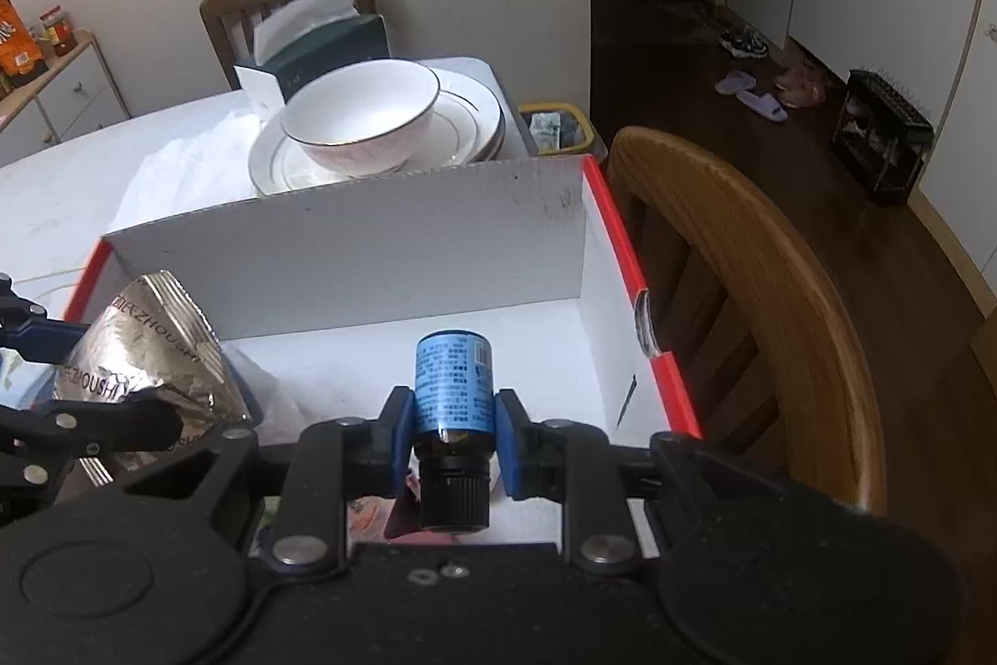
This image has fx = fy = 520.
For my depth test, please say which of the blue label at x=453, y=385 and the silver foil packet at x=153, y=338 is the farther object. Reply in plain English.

The silver foil packet, I'd say.

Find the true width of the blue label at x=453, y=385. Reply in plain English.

Looks like 0.022 m.

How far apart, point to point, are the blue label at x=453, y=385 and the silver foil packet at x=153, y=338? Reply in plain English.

Looks like 0.115 m.

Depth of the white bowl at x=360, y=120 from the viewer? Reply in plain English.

It's 0.389 m away.

